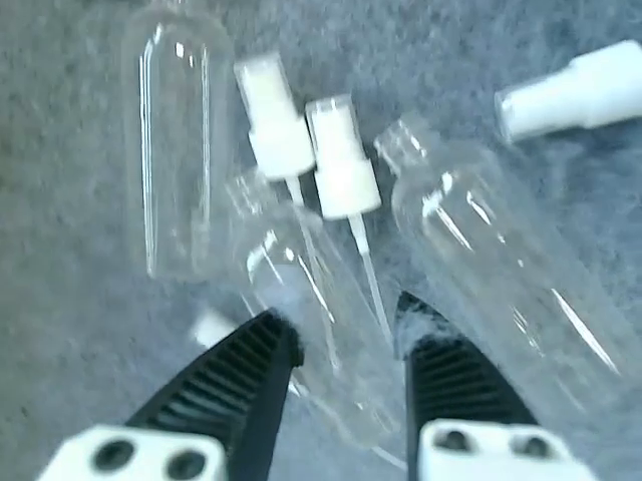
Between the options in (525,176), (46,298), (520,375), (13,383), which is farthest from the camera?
(13,383)

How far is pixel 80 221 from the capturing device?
9.11 inches

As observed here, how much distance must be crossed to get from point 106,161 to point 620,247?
0.22 metres

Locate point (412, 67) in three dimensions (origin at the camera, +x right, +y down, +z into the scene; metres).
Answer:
(0.034, -0.064, 0.168)

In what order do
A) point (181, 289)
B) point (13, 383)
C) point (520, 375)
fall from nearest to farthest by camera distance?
point (520, 375)
point (181, 289)
point (13, 383)

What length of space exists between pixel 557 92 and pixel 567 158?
0.096ft

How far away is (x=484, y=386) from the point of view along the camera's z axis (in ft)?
0.30

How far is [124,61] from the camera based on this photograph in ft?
0.65

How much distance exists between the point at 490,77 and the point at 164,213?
0.501 ft

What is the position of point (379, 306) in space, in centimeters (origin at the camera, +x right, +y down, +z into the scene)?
(2.6, 2.9, 20.0)

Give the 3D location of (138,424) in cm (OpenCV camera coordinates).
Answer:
(-3.4, 3.4, 8.4)

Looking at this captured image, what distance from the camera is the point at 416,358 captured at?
0.329 ft

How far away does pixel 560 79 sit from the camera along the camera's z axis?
144mm

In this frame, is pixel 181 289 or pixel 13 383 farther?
pixel 13 383

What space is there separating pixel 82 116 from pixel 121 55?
3.6cm

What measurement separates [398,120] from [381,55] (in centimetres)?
2.5

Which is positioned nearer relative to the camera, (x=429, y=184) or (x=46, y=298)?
(x=429, y=184)

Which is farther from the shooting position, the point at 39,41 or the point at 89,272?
the point at 89,272

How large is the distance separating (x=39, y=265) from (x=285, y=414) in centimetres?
15.6

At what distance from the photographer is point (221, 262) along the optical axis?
0.705 ft

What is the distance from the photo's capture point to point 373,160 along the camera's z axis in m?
0.18

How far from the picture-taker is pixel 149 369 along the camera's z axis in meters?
0.25

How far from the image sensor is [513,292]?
0.18m
